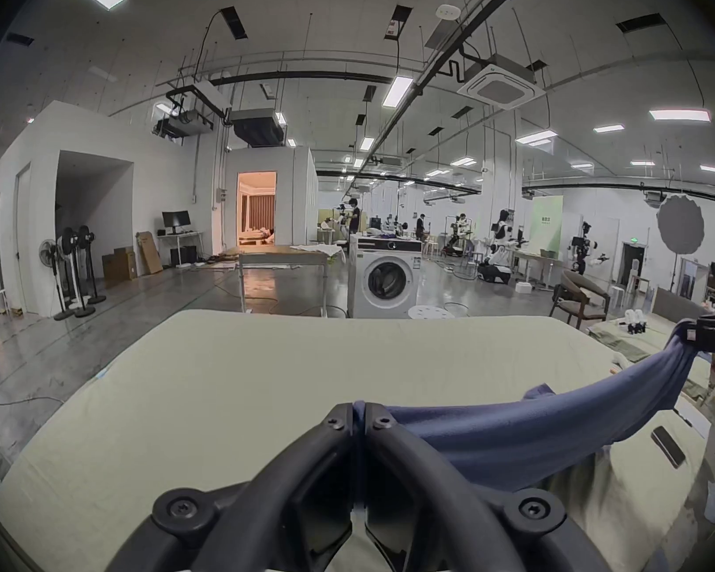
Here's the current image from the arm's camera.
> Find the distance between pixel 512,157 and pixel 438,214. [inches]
Approximately 124.7 in
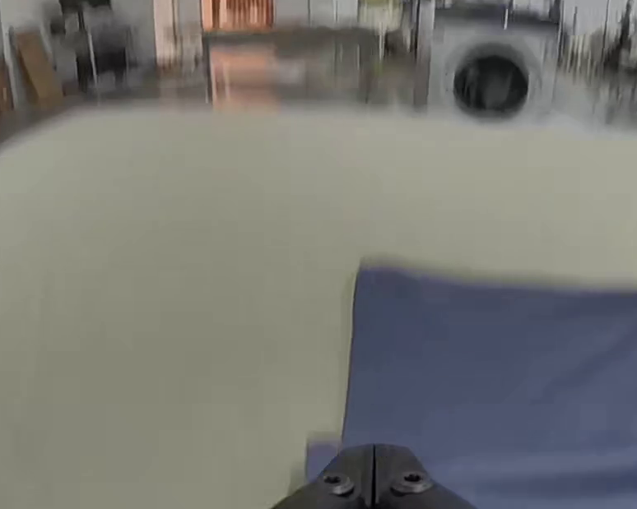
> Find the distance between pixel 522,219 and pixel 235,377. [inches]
Approximately 14.1 in
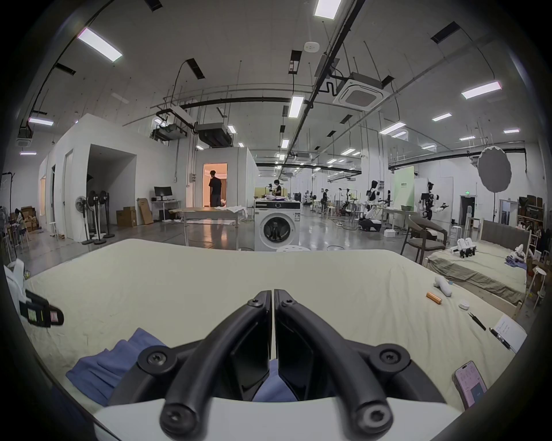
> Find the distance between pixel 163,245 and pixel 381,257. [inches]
Approximately 55.2 in
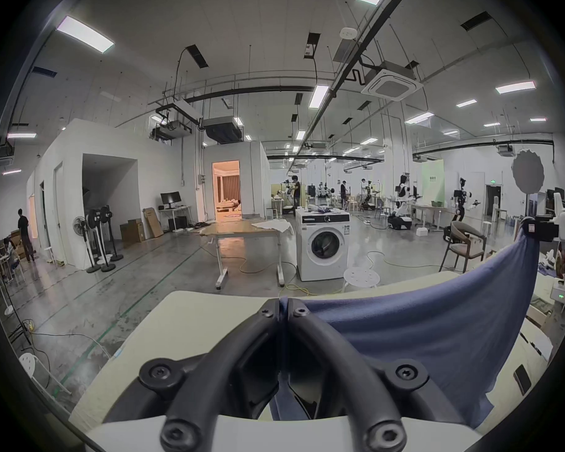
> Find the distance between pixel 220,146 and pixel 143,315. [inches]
Approximately 256.8 in
